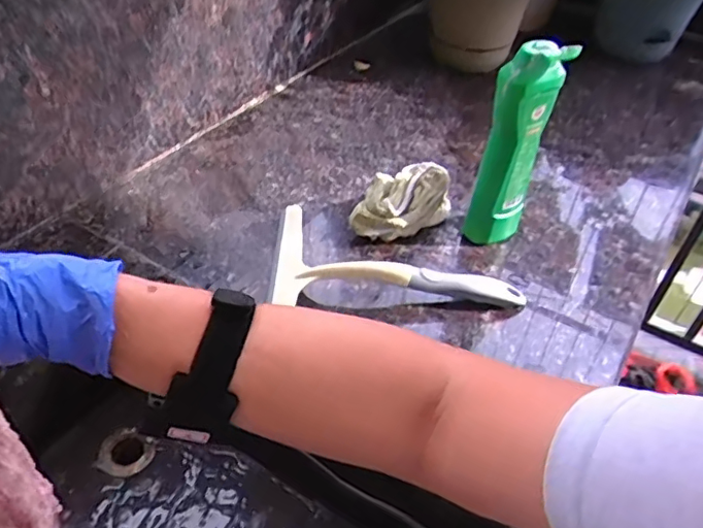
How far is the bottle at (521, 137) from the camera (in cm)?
57.3
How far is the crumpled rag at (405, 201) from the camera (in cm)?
62.6
